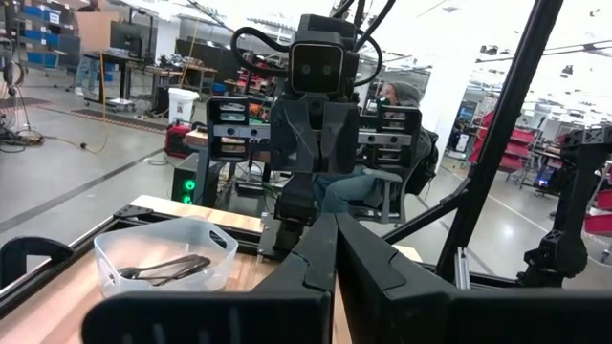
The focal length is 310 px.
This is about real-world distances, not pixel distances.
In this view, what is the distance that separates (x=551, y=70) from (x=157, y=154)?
5640 millimetres

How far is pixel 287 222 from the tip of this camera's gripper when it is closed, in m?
0.57

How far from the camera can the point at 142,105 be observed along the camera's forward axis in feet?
17.45

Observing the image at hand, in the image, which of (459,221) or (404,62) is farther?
(404,62)

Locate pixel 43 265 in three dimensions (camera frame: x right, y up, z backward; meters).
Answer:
(-0.422, -0.145, -0.489)

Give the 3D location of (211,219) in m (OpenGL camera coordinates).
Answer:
(-0.241, -0.113, -0.776)

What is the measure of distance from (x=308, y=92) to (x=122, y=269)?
45.7 centimetres

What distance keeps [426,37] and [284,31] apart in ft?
7.04

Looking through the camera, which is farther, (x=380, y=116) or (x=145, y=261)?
(x=145, y=261)

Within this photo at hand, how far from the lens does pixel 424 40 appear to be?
464.3cm

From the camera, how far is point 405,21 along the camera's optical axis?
15.091 ft

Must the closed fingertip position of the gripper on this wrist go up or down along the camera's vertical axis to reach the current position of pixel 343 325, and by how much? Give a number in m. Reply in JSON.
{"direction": "down", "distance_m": 0.239}

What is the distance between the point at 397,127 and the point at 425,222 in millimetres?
435

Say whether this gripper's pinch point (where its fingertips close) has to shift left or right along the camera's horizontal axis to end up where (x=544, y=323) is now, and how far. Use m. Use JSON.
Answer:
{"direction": "right", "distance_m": 0.018}

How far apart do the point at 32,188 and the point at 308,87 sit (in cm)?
303.4

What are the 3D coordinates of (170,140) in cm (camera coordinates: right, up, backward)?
(-156.4, 38.2, -351.7)

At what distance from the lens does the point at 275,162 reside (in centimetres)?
26.1

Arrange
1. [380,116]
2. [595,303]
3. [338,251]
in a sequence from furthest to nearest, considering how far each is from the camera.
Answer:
[380,116]
[338,251]
[595,303]

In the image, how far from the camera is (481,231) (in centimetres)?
334.1

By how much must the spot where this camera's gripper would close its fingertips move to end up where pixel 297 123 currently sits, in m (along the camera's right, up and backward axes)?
(-0.018, 0.059, -0.137)

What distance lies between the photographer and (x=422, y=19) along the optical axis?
456.1 cm

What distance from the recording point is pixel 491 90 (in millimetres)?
5019

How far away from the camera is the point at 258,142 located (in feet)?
0.92

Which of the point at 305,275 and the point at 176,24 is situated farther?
the point at 176,24

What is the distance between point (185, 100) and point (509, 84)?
4675 millimetres

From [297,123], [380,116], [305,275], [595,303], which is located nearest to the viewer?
[595,303]

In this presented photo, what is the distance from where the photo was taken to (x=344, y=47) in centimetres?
27.2
